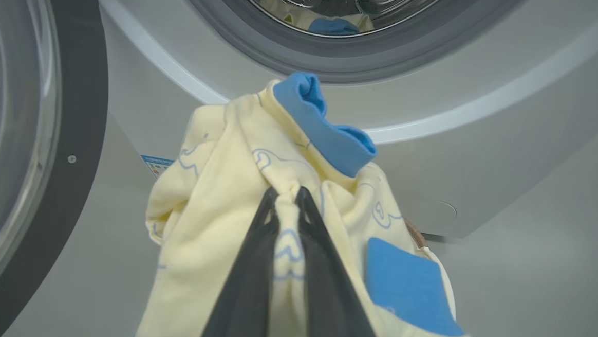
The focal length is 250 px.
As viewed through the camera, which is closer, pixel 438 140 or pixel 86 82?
pixel 86 82

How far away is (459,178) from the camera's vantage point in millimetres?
351

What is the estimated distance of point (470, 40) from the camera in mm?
222

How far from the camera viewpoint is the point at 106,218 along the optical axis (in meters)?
0.488

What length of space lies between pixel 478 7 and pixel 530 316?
505 mm

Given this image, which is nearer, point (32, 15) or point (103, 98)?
point (32, 15)

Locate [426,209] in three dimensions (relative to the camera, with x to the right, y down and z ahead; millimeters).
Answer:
(210, 68, 428)

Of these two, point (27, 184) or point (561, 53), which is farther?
point (561, 53)

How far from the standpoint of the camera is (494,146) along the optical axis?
0.967 ft

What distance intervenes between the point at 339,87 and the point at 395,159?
4.96 inches

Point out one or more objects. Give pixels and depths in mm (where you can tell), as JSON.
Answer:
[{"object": "washing machine door", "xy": [83, 107], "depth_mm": 200}, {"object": "garment", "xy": [226, 183]}]

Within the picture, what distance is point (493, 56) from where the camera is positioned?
23.0 centimetres

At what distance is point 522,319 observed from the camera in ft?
1.391

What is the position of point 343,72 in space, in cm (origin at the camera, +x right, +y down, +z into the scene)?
(4.7, -10.2, 26.5)

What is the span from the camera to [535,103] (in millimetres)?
241

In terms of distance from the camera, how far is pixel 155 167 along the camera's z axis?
1.449 ft

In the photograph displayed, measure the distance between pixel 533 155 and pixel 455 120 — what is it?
11.4 centimetres

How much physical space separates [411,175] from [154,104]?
358 millimetres
